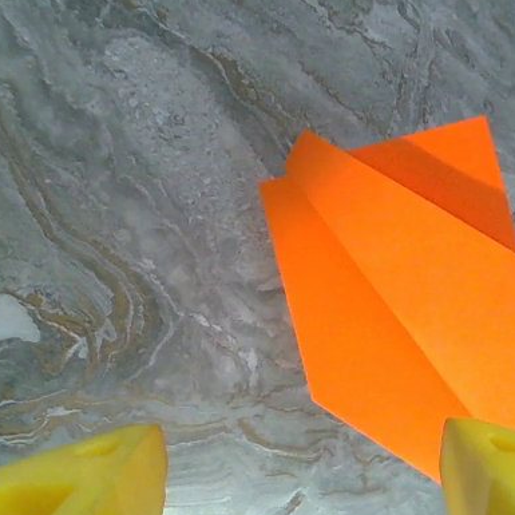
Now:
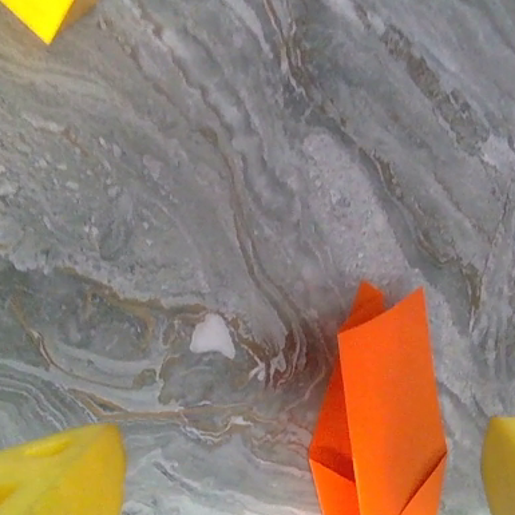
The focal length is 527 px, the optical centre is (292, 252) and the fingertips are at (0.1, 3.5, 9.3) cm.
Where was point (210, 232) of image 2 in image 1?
out of view
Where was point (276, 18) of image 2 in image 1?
out of view
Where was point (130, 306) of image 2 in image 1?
out of view
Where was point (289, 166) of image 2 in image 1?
[86, 87]
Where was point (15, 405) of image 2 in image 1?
out of view
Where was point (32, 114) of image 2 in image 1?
out of view
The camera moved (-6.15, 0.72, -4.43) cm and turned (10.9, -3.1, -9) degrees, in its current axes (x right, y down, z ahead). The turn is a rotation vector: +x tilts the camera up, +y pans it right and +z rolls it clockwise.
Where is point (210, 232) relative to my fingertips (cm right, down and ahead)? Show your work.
Match in image 1: out of view, so can't triangulate
Estimated depth ≈ 23.1 cm
Right of the camera = (x - centre x) · depth / focal length = (210 - 292) · 23.1 / 527 = -3.6 cm
Down from the camera = (y - centre y) · depth / focal length = (232 - 252) · 23.1 / 527 = -0.9 cm
Offset = (right, down, depth) - fingertips = (-3.6, -0.9, 23.1) - (0.1, 3.5, 9.3) = (-3.7, -4.4, 13.8) cm
Between the fingers? no
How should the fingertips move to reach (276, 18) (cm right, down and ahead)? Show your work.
Match in image 1: out of view, so can't triangulate
Estimated depth ≈ 28.2 cm
Right of the camera = (x - centre x) · depth / focal length = (276 - 292) · 28.2 / 527 = -0.9 cm
Down from the camera = (y - centre y) · depth / focal length = (18 - 252) · 28.2 / 527 = -12.5 cm
Offset = (right, down, depth) - fingertips = (-0.9, -12.5, 28.2) - (0.1, 3.5, 9.3) = (-1.0, -16.0, 18.9) cm
Between the fingers? no
